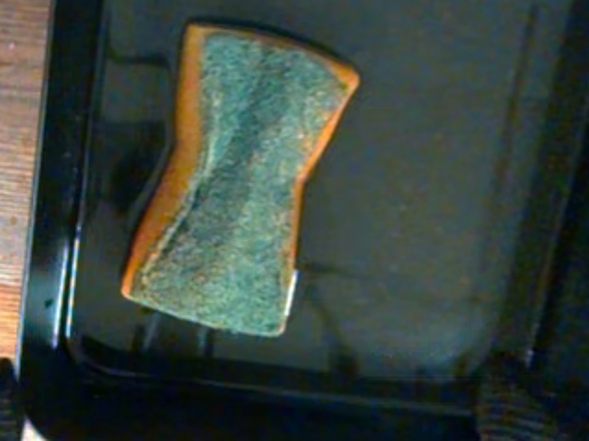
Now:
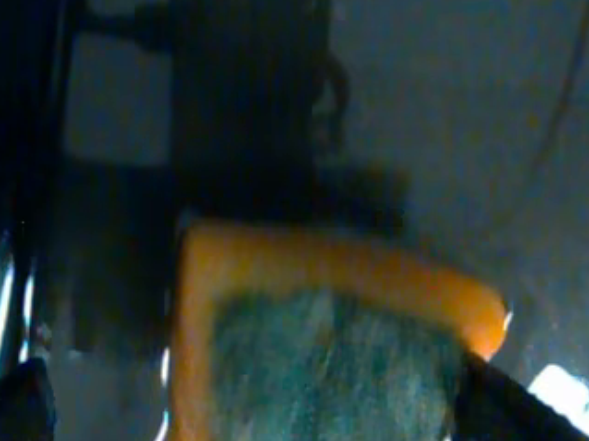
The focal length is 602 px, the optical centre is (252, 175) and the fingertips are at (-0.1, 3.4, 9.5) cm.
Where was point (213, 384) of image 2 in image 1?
[199, 81]
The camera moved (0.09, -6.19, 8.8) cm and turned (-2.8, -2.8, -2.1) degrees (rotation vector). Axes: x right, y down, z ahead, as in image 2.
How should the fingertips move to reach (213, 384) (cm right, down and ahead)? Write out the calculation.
Match in image 1: (199, 81)
Lens distortion: small
With the camera's turn undone = (199, 81) rotated by (2.8, 2.8, 2.1) degrees = (232, 50)
Shift in y = 50 - 384 = -334 px
Pixels from centre = 50 - 175 = -125 px
Depth = (focal length * move down - pixels from centre * move ahead) / shift = (602 * (-6.19) - (-125) * 8.8) / (-334) = (-3726.38 - (-1100)) / (-334) = -2626.38 / (-334) = 7.9 cm
Right of the camera = (x - centre x) * depth / focal length = (213 - 252) * 7.9 / 602 = -0.5 cm
Down from the camera = (y - centre y) * depth / focal length = (384 - 175) * 7.9 / 602 = 2.7 cm
From the fingertips = (right, down, depth) - fingertips = (-0.5, 2.7, 7.9) - (-0.1, 3.4, 9.5) = (-0.4, -0.7, -1.6) cm
Between the fingers? maybe
